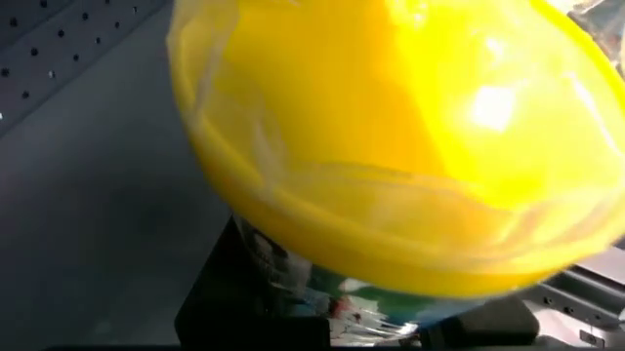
I'd like the distance from the camera to the spot at <85, 191>.
a: 0.143m b: 0.727m c: 0.246m d: 0.423m
c
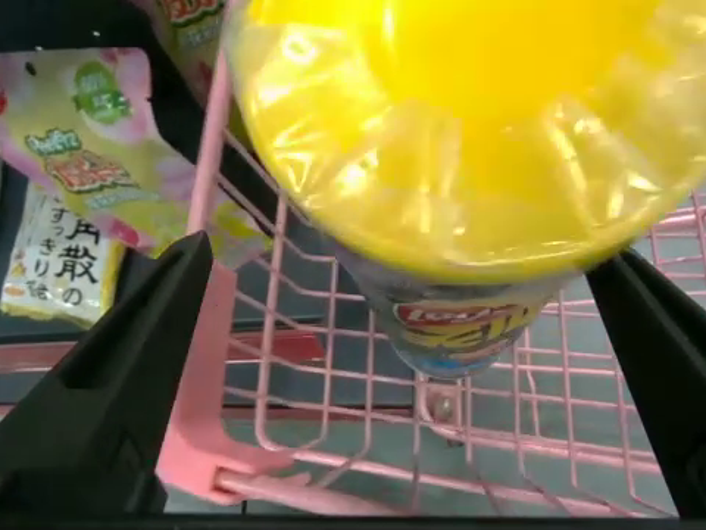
I'd like the distance from the camera to the spot at <66, 192>.
a: 0.347m b: 0.176m c: 0.089m
a
